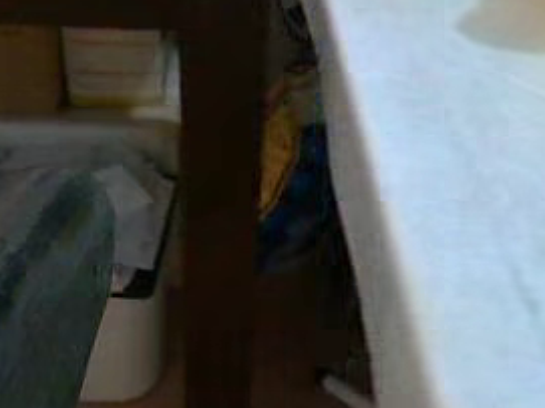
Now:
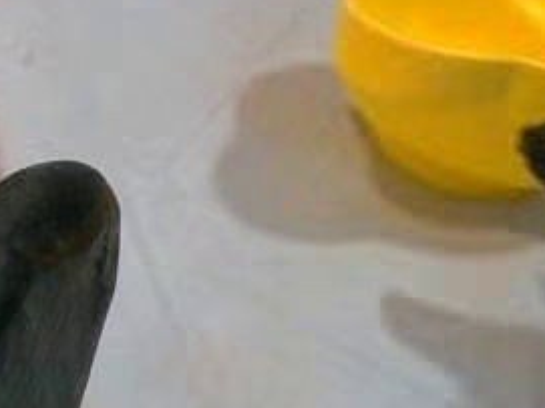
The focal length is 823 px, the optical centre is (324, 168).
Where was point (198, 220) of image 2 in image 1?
[444, 39]
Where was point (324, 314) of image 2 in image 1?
[518, 79]
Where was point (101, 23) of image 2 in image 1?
out of view
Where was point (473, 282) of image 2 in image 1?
out of view
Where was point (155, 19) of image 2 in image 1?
out of view
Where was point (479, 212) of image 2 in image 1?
out of view
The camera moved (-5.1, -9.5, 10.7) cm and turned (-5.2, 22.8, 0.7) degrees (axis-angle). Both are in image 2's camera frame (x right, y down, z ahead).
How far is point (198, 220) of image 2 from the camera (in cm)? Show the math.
Match in image 1: (444, 39)
Lens distortion: small
Corrected for the turn = (444, 39) rotated by (5.2, -22.8, -0.7) degrees = (108, -43)
Shift in y = -43 - 220 = -263 px
Pixels from centre = -43 - 168 = -211 px
Depth = (focal length * move down - pixels from centre * move ahead) / shift = (823 * (-9.5) - (-211) * 10.7) / (-263) = (-7818.5 - (-2257.7)) / (-263) = -5560.8 / (-263) = 21.1 cm
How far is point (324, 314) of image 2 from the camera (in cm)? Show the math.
Match in image 1: (518, 79)
Lens distortion: small
Corrected for the turn = (518, 79) rotated by (5.2, -22.8, -0.7) degrees = (184, 3)
Shift in y = 3 - 314 = -311 px
Pixels from centre = 3 - 168 = -165 px
Depth = (focal length * move down - pixels from centre * move ahead) / shift = (823 * (-9.5) - (-165) * 10.7) / (-311) = (-7818.5 - (-1765.5)) / (-311) = -6053 / (-311) = 19.5 cm
